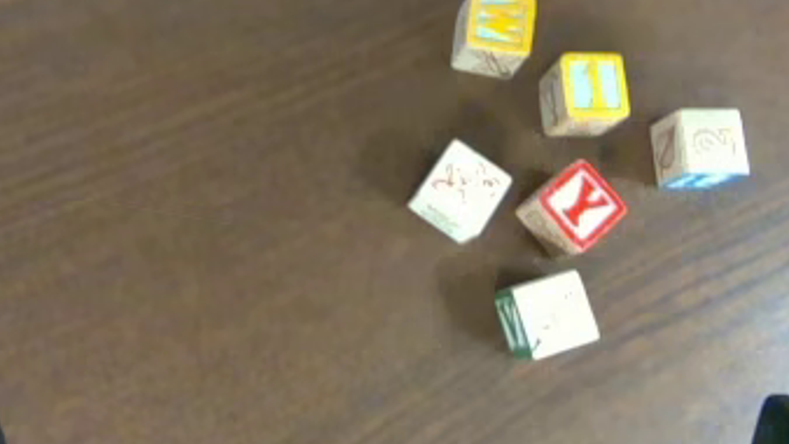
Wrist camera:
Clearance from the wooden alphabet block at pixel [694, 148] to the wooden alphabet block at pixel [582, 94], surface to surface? approx. 2.4cm
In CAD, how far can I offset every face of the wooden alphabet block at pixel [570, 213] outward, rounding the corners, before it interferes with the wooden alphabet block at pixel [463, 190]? approx. 1.1cm
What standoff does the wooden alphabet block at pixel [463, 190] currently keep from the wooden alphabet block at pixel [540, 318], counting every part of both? approx. 2.6cm
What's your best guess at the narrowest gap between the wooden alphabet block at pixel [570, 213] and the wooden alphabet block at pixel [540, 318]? approx. 1.0cm
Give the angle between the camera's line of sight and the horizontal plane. approx. 76°
